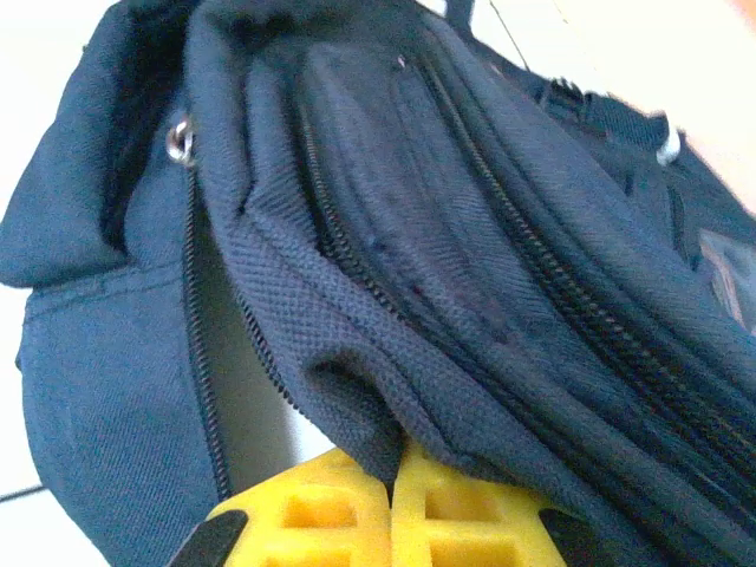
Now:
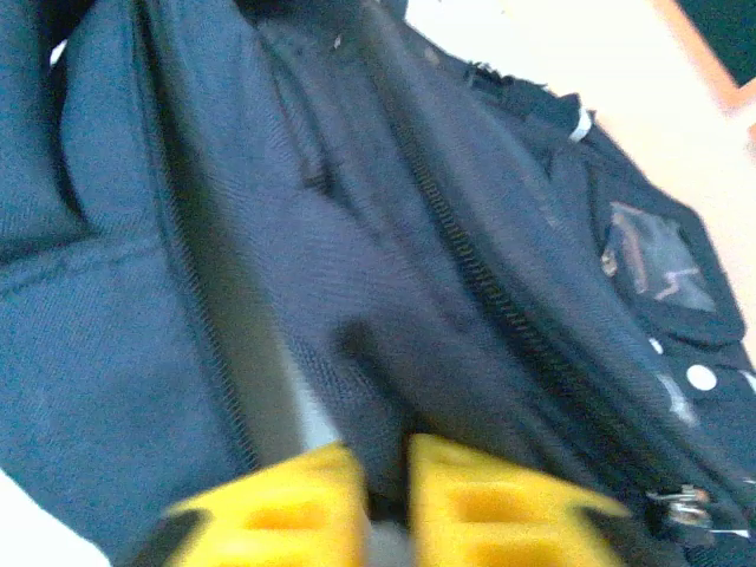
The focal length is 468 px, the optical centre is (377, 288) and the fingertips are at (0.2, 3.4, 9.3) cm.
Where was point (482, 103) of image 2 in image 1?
[561, 124]
